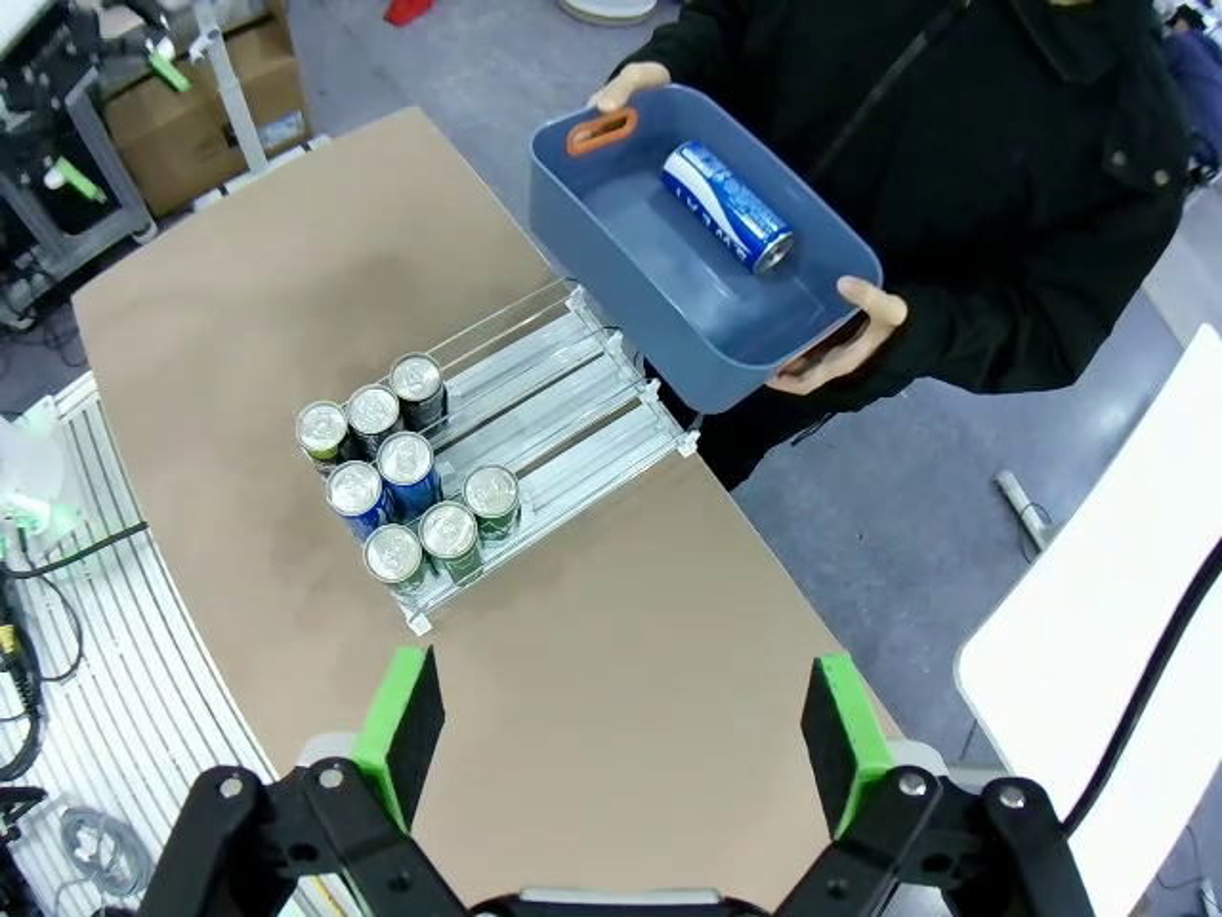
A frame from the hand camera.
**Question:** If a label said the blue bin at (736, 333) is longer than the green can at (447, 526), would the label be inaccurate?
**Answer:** No.

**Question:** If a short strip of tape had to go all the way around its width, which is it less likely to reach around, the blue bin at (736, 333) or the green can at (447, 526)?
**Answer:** The blue bin.

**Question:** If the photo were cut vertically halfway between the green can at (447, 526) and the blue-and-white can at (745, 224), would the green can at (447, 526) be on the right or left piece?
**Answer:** Left.

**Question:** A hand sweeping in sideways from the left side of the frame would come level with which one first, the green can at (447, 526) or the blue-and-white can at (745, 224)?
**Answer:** The green can.

